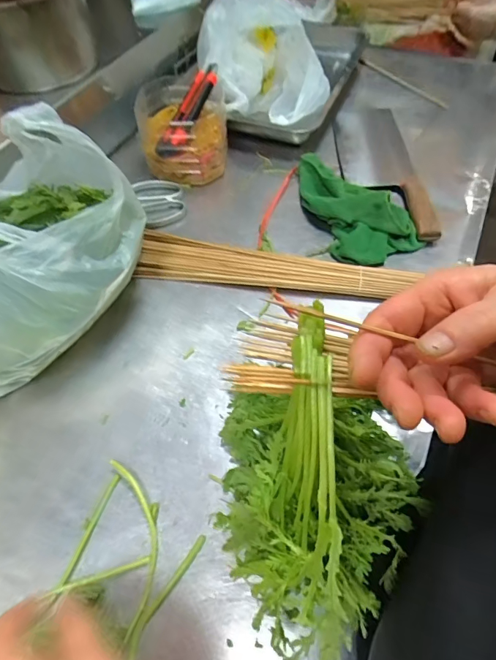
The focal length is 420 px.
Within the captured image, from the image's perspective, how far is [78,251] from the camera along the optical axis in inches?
16.50

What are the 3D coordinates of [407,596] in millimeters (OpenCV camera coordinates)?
(92, 153, 241)

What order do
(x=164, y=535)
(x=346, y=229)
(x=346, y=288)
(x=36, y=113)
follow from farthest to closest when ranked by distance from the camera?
(x=346, y=229)
(x=346, y=288)
(x=164, y=535)
(x=36, y=113)

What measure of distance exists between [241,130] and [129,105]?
7.84 inches

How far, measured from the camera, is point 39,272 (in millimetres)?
395

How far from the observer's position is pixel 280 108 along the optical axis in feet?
2.49

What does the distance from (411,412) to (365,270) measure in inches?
13.55

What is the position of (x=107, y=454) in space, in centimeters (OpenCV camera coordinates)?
(-14.2, 12.5, 42.4)

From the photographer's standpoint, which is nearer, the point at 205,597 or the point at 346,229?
the point at 205,597

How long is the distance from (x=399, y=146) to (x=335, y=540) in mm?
827

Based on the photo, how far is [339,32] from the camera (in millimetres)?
838

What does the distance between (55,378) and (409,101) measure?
73.3 cm

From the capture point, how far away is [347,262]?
53.4cm

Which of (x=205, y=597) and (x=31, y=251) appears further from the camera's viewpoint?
(x=31, y=251)

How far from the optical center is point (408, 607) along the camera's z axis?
0.767ft

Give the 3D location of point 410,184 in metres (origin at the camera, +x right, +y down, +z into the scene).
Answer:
(0.236, -0.211, 0.596)

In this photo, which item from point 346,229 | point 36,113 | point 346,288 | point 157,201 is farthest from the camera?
point 157,201

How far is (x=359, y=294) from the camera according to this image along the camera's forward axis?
50.7cm

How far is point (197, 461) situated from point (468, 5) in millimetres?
1005

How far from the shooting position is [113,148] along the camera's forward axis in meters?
0.77

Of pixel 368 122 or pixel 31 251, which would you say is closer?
pixel 31 251

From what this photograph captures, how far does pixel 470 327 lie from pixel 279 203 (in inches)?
19.06

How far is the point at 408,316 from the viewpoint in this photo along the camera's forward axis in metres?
0.21
